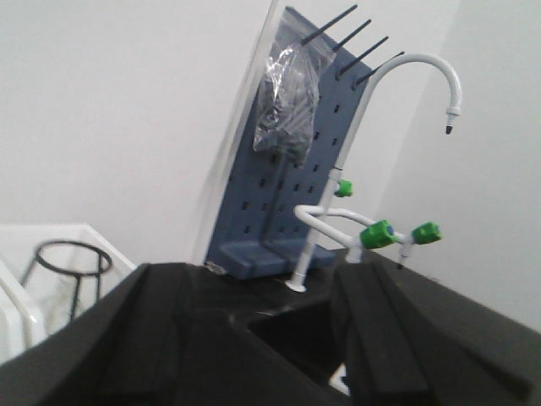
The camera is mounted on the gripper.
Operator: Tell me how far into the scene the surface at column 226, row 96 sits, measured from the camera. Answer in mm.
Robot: approx. 793 millimeters
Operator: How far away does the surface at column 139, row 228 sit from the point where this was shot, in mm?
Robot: approx. 751 millimeters
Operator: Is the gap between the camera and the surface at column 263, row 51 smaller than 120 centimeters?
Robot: yes
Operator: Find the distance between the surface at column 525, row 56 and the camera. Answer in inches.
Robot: approx. 50.1 inches
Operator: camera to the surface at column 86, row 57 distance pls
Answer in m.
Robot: approx. 0.572 meters
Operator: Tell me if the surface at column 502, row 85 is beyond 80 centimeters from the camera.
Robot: yes
